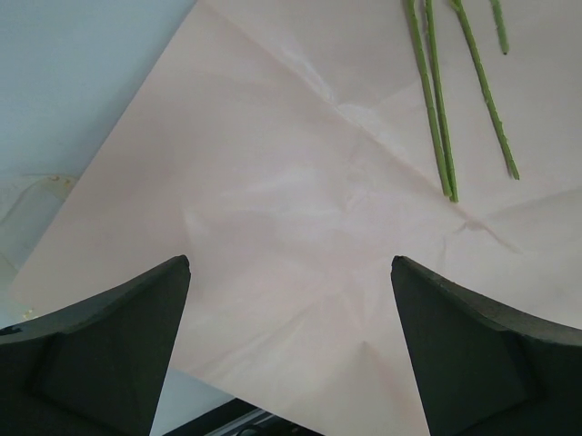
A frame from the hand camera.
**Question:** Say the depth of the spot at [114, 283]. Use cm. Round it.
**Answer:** It's about 31 centimeters away.

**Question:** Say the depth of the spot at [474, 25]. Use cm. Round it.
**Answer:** It's about 32 centimeters away.

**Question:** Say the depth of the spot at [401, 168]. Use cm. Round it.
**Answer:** It's about 34 centimeters away.

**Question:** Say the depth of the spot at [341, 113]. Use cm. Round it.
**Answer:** It's about 32 centimeters away.

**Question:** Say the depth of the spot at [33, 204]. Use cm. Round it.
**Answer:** It's about 28 centimeters away.

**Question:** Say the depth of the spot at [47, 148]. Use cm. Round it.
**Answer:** It's about 28 centimeters away.

